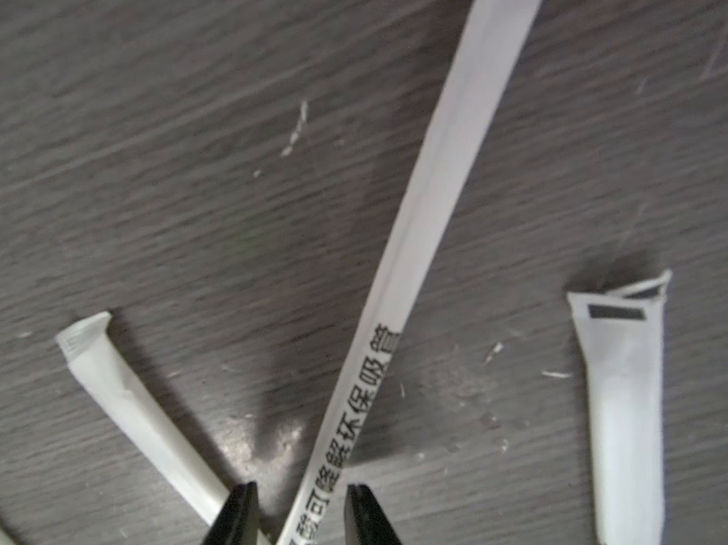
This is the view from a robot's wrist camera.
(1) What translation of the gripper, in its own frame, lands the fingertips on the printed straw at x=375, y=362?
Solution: 1.6 cm right, then 3.0 cm up, then 1.6 cm forward.
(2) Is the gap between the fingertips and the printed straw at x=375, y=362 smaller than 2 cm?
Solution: No.
